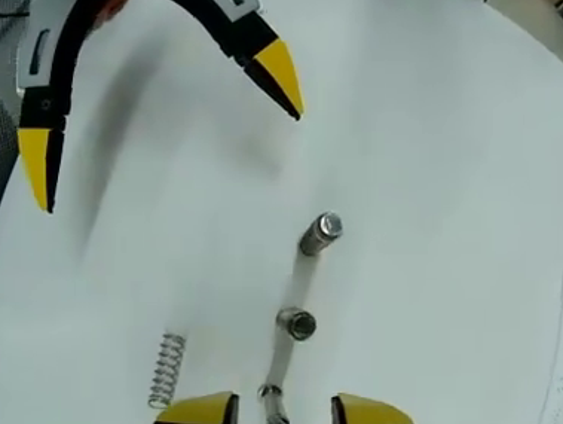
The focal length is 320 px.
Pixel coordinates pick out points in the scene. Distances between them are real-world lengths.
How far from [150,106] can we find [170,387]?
0.704 feet

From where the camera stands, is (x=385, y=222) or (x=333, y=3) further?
(x=333, y=3)

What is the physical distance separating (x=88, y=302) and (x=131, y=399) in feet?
0.24

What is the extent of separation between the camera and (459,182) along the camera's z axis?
25.0 centimetres

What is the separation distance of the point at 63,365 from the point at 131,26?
320 millimetres

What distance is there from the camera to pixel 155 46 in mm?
254

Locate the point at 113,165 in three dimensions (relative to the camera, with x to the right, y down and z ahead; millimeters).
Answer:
(-127, -39, 216)

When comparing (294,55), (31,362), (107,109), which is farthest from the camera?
(294,55)

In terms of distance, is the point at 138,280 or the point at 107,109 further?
the point at 107,109

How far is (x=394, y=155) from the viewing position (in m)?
0.25

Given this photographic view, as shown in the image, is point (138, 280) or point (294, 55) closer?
point (138, 280)

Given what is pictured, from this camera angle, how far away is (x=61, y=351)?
6.76 inches

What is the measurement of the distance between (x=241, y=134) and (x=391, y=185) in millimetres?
122

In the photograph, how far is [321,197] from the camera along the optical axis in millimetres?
227

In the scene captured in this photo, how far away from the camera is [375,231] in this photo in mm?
225

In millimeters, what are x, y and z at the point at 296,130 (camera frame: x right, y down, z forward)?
(12, -64, 241)

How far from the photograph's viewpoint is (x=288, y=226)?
0.22 meters

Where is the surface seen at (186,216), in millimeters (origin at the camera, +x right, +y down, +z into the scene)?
(-66, 2, 212)

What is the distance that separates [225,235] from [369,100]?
6.70 inches

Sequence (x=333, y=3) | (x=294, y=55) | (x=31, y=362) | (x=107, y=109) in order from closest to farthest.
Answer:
1. (x=31, y=362)
2. (x=107, y=109)
3. (x=294, y=55)
4. (x=333, y=3)

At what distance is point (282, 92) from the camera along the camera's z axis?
173 millimetres

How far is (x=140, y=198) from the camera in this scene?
21.1 cm

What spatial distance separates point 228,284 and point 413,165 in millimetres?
176
